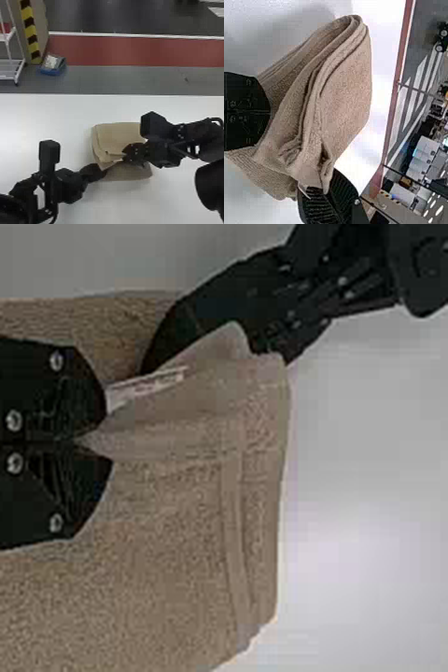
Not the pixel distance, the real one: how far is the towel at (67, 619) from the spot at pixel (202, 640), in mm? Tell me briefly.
They're about 79mm apart.
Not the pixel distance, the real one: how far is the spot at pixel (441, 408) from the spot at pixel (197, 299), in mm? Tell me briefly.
They're about 215mm apart.
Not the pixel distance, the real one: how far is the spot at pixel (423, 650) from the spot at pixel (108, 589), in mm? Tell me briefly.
They're about 309mm apart.
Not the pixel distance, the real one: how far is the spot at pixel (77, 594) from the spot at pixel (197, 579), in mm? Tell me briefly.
They're about 62mm apart.
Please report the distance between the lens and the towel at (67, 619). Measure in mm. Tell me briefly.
276mm or so.
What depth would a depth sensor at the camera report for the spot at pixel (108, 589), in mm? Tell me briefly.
Maybe 282mm.
